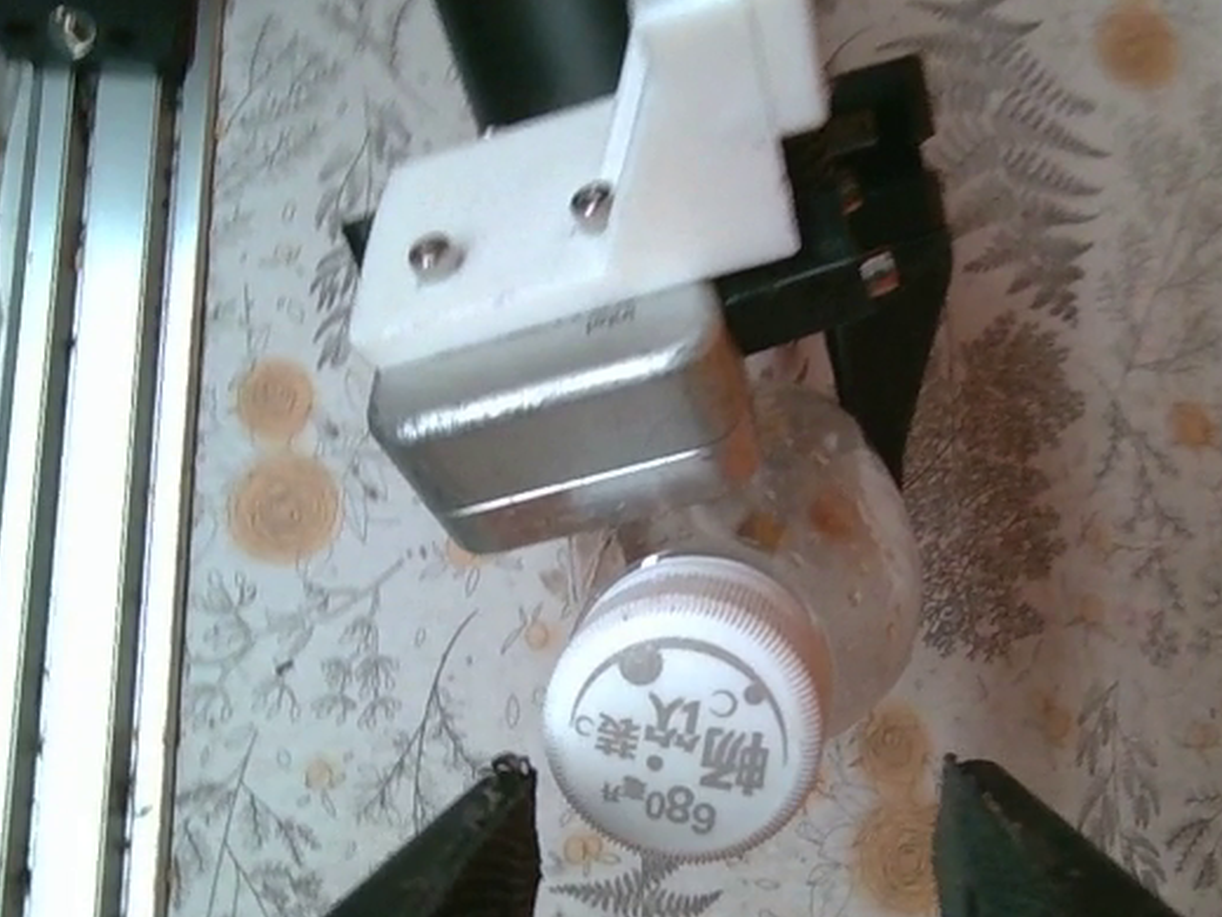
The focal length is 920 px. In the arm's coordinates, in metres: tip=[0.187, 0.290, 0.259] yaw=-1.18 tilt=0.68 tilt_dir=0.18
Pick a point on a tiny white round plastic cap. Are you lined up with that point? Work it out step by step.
Tiny white round plastic cap: at (682, 725)
Where the gripper would land if it went straight down: (739, 809)
Error right in the image ~ -0.007 m
Error up in the image ~ 0.009 m
Image right, in the arm's axes = (cos(yaw), sin(yaw)) = (cos(-1.18), sin(-1.18)) = (0.381, -0.925)
Image up, in the arm's axes = (-sin(yaw), cos(yaw)) = (0.925, 0.381)
Move = error right * image right + error up * image up = -0.007 * (0.381, -0.925) + 0.009 * (0.925, 0.381) = (0.006, 0.010) m
Target = tip + move = (0.187, 0.290) + (0.006, 0.010) = (0.193, 0.300) m
Distance to move = sqrt(0.006**2 + 0.010**2) = 0.012 m
Lined up (within 0.02 m)? 0.012 < 0.02, so yes
